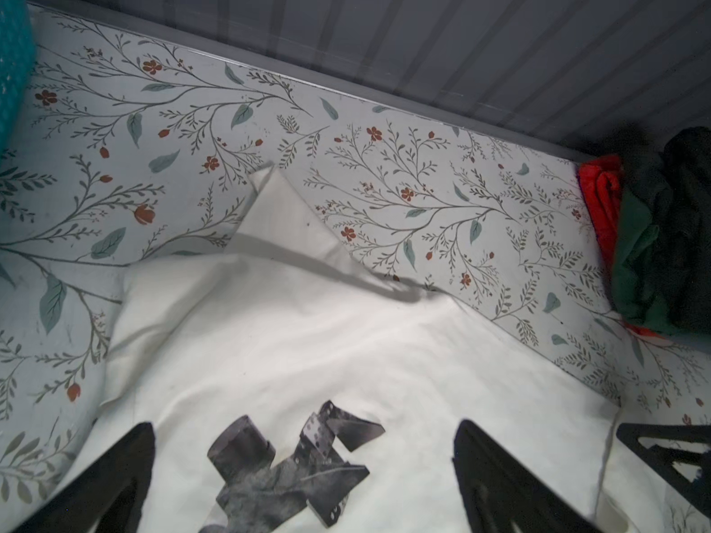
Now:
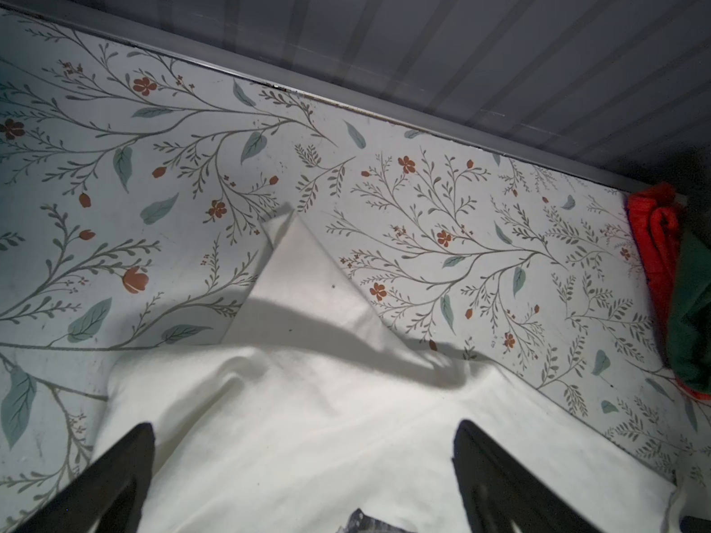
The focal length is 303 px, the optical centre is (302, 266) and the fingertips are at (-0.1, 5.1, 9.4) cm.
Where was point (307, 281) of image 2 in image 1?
[285, 220]
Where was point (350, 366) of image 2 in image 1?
[318, 275]
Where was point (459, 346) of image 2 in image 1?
[420, 281]
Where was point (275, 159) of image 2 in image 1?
[260, 126]
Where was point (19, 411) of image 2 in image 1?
[54, 307]
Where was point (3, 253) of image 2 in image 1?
[40, 189]
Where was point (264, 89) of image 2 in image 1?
[251, 70]
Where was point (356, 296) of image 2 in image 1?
[327, 233]
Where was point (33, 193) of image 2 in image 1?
[64, 146]
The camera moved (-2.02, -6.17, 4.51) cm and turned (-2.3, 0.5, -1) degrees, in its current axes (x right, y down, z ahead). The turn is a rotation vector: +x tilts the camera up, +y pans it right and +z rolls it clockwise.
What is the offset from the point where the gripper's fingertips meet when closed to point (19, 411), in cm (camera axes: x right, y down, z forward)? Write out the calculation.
Match in image 1: (54, 307)
Lens distortion: small
Corrected for the turn = (54, 307) rotated by (2.3, -0.5, 1) degrees = (50, 291)
Parallax in y = 291 - 411 = -120 px
Pixels from centre = 291 - 266 = 25 px
Depth = (focal length * move down - pixels from centre * move ahead) / parallax = (303 * (-6.17) - 25 * 4.51) / (-120) = (-1869.51 - 112.75) / (-120) = -1982.26 / (-120) = 16.5 cm
Right of the camera: about -15.5 cm
Down from the camera: about 7.4 cm
Offset = (right, down, depth) - fingertips = (-15.5, 7.4, 16.5) - (-0.1, 5.1, 9.4) = (-15.4, 2.3, 7.1) cm
If I closed now, would that point be between the fingertips? no
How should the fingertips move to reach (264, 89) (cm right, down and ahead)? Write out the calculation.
Match in image 1: (251, 70)
Lens distortion: small, but non-square pixels can throw off triangulation
Depth: about 27.0 cm
Right of the camera: about -3.4 cm
Down from the camera: about -14.8 cm
Offset = (right, down, depth) - fingertips = (-3.4, -14.8, 27.0) - (-0.1, 5.1, 9.4) = (-3.3, -19.9, 17.6) cm
If I closed now, would that point be between the fingertips? no
